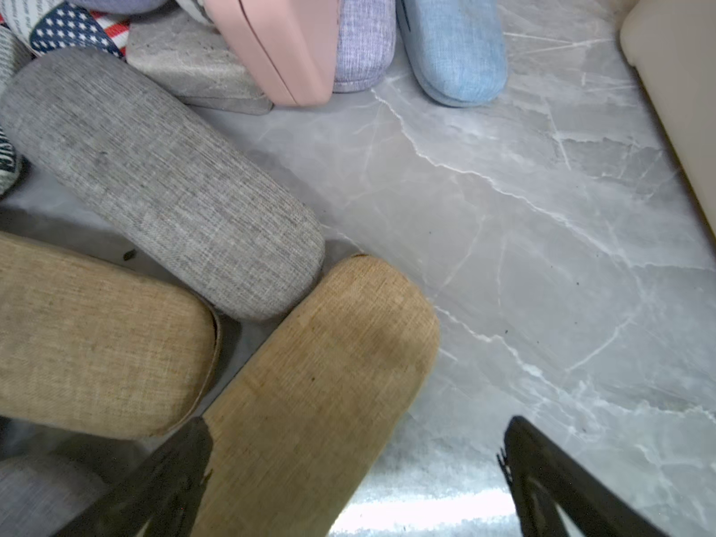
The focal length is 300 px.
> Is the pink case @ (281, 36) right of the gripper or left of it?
left
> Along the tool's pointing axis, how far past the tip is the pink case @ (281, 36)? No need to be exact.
approximately 0.06 metres
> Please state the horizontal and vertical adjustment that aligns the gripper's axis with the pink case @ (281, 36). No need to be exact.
0.03 metres left, 0.11 metres up
